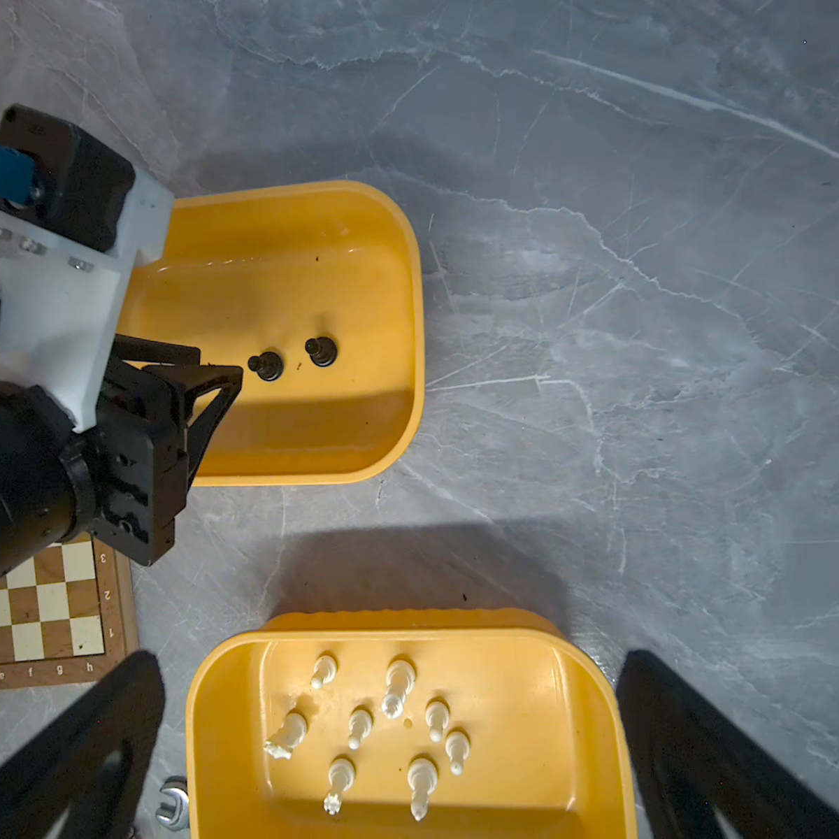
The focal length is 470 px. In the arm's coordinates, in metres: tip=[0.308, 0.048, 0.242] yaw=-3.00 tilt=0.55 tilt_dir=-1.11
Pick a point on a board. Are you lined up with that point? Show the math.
Board: pixel (56, 627)
Spot straight below the gripper: (447, 503)
Error right in the picture ≈ -0.288 m
Error up in the picture ≈ -0.089 m
Picture right, in the arm's axes = (cos(yaw), sin(yaw)) = (cos(-3.00), sin(-3.00)) = (-0.990, -0.141)
Picture up, in the arm's axes = (-sin(yaw), cos(yaw)) = (0.141, -0.990)
Move = error right × picture right + error up × picture up = -0.288 × (-0.990, -0.141) + (-0.089) × (0.141, -0.990) = (0.273, 0.129) m
Goal = tip + move = (0.308, 0.048) + (0.273, 0.129) = (0.581, 0.177) m
Distance to move = √(0.273² + 0.129²) = 0.302 m
Lined up (within 0.02 m)? 0.302 ≥ 0.02, so no
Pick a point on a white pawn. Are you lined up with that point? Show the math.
White pawn: pixel (401, 674)
Spot straight below the gripper: (447, 503)
Error right in the picture ≈ -0.030 m
Error up in the picture ≈ -0.103 m
Picture right, in the arm's axes = (cos(yaw), sin(yaw)) = (cos(-3.00), sin(-3.00)) = (-0.990, -0.141)
Picture up, in the arm's axes = (-sin(yaw), cos(yaw)) = (0.141, -0.990)
Move = error right × picture right + error up × picture up = -0.030 × (-0.990, -0.141) + (-0.103) × (0.141, -0.990) = (0.015, 0.106) m
Goal = tip + move = (0.308, 0.048) + (0.015, 0.106) = (0.323, 0.154) m
Distance to move = √(0.015² + 0.106²) = 0.107 m
Lined up (within 0.02 m)? 0.107 ≥ 0.02, so no
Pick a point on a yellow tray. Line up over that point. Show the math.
Yellow tray: pixel (546, 782)
Spot straight below the gripper: (447, 503)
Error right in the picture ≈ 0.063 m
Error up in the picture ≈ -0.163 m
Picture right, in the arm's axes = (cos(yaw), sin(yaw)) = (cos(-3.00), sin(-3.00)) = (-0.990, -0.141)
Picture up, in the arm's axes = (-sin(yaw), cos(yaw)) = (0.141, -0.990)
Move = error right × picture right + error up × picture up = 0.063 × (-0.990, -0.141) + (-0.163) × (0.141, -0.990) = (-0.085, 0.152) m
Goal = tip + move = (0.308, 0.048) + (-0.085, 0.152) = (0.223, 0.200) m
Distance to move = √((-0.085)² + 0.152²) = 0.174 m
Lined up to begin with (within 0.02 m)? 0.174 ≥ 0.02, so no
